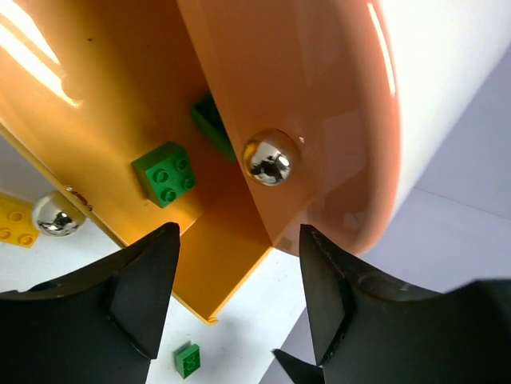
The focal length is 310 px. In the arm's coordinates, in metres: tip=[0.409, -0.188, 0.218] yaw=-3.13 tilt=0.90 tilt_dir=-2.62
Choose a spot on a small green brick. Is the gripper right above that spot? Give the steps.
Small green brick: at (164, 171)
Going straight down, the gripper lands at: (148, 181)
Error right in the picture ≈ 0.011 m
Error up in the picture ≈ 0.004 m
Picture right, in the arm's axes = (cos(yaw), sin(yaw)) = (cos(-3.13), sin(-3.13)) = (-1.000, -0.012)
Picture up, in the arm's axes = (-sin(yaw), cos(yaw)) = (0.012, -1.000)
Move = error right × picture right + error up × picture up = 0.011 × (-1.000, -0.012) + 0.004 × (0.012, -1.000) = (-0.011, -0.004) m
Target = tip + move = (0.409, -0.188) + (-0.011, -0.004) = (0.398, -0.192) m
Distance to move = √((-0.011)² + (-0.004)²) = 0.012 m
Lined up (within 0.02 m)? 0.012 < 0.02, so yes
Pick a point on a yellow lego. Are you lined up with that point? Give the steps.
Yellow lego: at (18, 231)
Going straight down, the gripper lands at: (148, 181)
Error right in the picture ≈ -0.063 m
Error up in the picture ≈ -0.055 m
Picture right, in the arm's axes = (cos(yaw), sin(yaw)) = (cos(-3.13), sin(-3.13)) = (-1.000, -0.012)
Picture up, in the arm's axes = (-sin(yaw), cos(yaw)) = (0.012, -1.000)
Move = error right × picture right + error up × picture up = -0.063 × (-1.000, -0.012) + (-0.055) × (0.012, -1.000) = (0.062, 0.056) m
Target = tip + move = (0.409, -0.188) + (0.062, 0.056) = (0.471, -0.132) m
Distance to move = √(0.062² + 0.056²) = 0.084 m
Lined up (within 0.02 m)? 0.084 ≥ 0.02, so no
